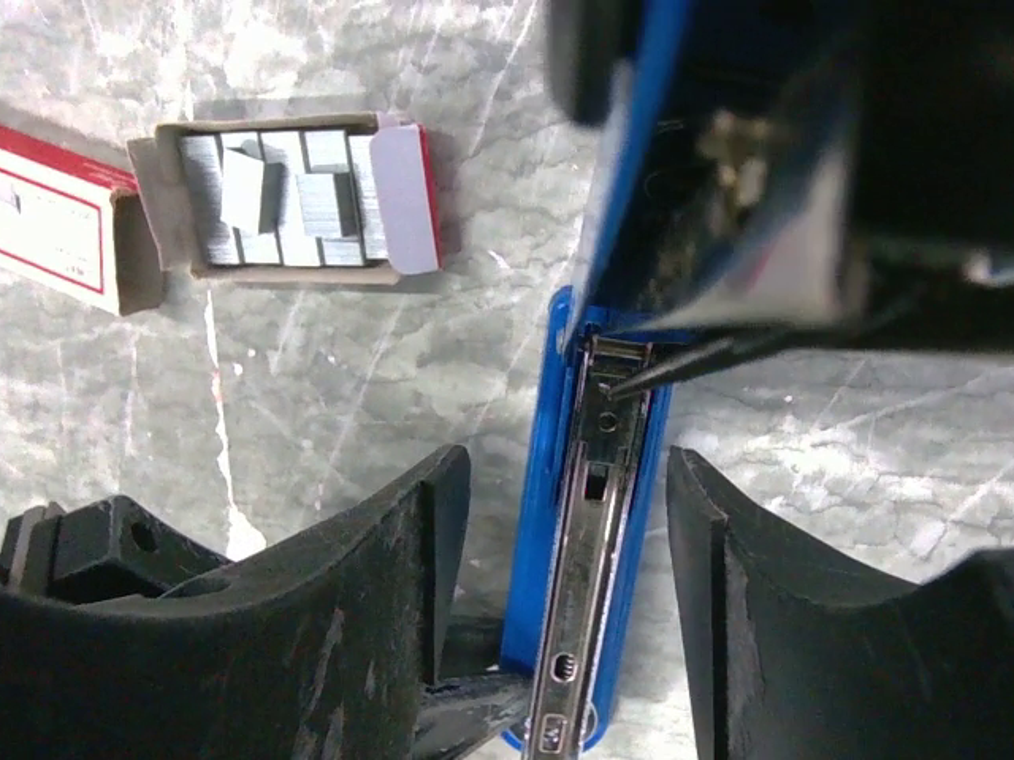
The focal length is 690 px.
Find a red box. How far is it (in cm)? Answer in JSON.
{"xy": [29, 198], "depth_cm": 19.4}
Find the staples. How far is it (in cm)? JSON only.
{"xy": [298, 198], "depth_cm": 18.1}
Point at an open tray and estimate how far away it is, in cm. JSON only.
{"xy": [160, 206], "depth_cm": 18.4}
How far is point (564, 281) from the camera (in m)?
0.175
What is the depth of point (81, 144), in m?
0.203
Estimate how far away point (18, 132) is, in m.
0.205
